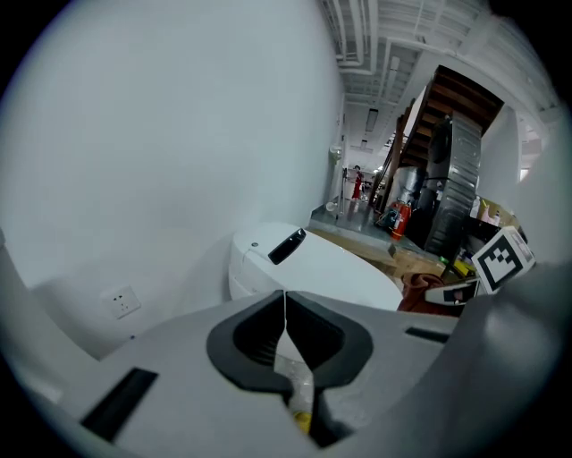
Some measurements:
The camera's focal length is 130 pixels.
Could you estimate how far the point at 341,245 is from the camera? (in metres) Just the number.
1.25

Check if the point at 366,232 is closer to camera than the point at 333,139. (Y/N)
Y

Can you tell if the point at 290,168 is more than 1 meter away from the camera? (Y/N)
N

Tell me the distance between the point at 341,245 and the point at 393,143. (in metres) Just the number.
3.22

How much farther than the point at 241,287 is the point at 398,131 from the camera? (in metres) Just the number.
1.74

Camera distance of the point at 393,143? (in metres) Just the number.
2.42

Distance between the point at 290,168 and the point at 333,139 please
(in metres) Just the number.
1.50

